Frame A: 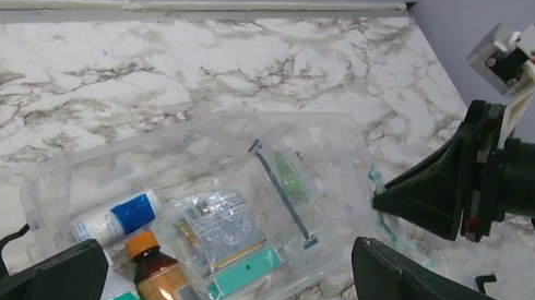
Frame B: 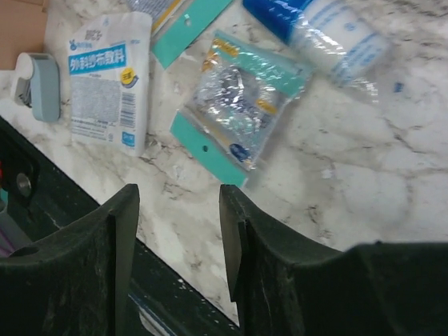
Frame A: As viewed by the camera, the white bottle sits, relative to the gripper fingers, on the left.
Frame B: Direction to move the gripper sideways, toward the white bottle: right.
